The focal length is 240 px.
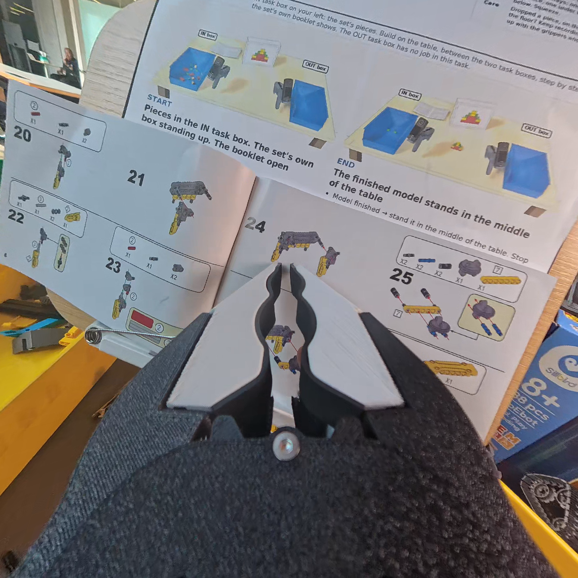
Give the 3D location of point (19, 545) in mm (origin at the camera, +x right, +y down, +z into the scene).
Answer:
(-205, 195, 184)

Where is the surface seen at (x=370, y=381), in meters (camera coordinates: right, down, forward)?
(0.023, 0.026, 0.069)

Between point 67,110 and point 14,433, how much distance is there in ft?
0.792

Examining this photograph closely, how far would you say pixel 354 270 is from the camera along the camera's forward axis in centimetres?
15.0

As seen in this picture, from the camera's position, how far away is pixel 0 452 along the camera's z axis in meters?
0.182

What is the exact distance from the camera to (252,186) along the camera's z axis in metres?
0.152

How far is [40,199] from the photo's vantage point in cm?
17.0

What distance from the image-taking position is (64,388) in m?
0.232

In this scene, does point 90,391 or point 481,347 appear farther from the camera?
point 90,391

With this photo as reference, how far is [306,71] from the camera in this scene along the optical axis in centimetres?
15.0

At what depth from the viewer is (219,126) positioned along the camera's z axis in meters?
0.157

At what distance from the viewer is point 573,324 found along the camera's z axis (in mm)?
248

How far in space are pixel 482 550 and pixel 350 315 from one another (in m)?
0.064

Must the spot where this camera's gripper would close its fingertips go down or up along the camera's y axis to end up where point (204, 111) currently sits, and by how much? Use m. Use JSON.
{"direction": "up", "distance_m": 0.100}

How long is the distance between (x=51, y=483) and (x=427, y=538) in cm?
32.2

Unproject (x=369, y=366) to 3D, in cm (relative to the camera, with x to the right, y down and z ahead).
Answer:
(2.4, 2.4, 7.4)

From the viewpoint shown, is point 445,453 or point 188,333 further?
point 188,333

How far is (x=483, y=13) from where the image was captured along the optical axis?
0.467 ft

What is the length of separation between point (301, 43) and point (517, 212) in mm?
164

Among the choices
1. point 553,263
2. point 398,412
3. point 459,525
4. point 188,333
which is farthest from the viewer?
point 553,263

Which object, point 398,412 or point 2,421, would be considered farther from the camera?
point 2,421

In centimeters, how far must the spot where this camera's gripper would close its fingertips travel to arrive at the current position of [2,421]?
23.3

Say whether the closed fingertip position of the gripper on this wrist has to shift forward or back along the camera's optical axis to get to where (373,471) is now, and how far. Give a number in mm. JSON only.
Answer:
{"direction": "back", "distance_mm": 105}

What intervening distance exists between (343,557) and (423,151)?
7.02 inches

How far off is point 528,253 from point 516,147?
0.200 ft

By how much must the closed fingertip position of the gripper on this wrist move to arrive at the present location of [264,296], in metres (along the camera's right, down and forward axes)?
(-0.011, 0.018, -0.049)

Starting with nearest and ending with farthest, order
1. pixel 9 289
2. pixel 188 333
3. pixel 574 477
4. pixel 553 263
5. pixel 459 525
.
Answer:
1. pixel 459 525
2. pixel 188 333
3. pixel 553 263
4. pixel 574 477
5. pixel 9 289
